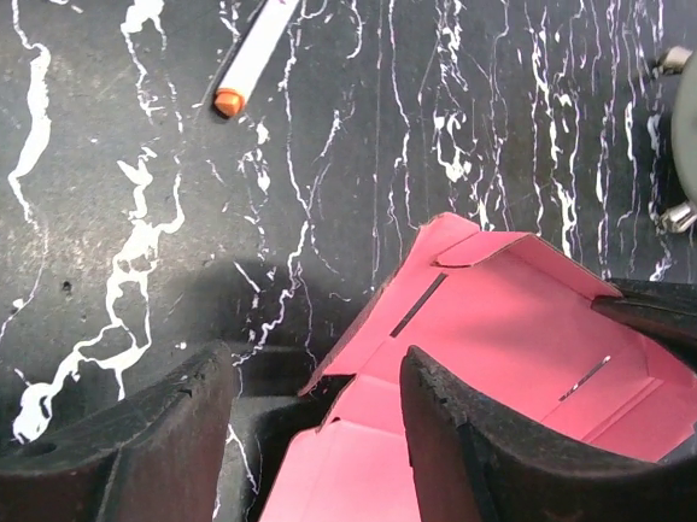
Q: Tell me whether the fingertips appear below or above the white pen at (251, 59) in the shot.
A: Below
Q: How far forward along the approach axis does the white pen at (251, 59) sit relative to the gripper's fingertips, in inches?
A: 5.5 in
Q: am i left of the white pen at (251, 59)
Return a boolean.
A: False
